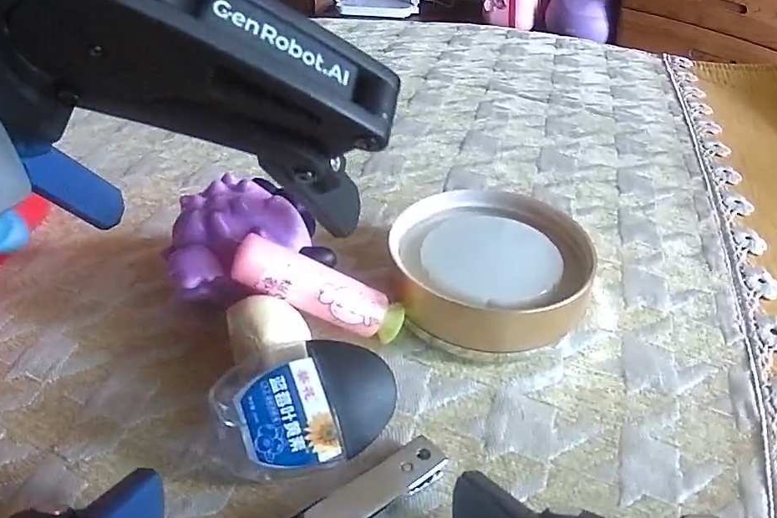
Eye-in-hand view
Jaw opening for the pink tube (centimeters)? About 1.7 centimeters across.
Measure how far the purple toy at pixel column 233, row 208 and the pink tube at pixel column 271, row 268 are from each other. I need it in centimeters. Approximately 3.0 centimeters.
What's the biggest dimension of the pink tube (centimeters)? 6.0 centimeters end to end.
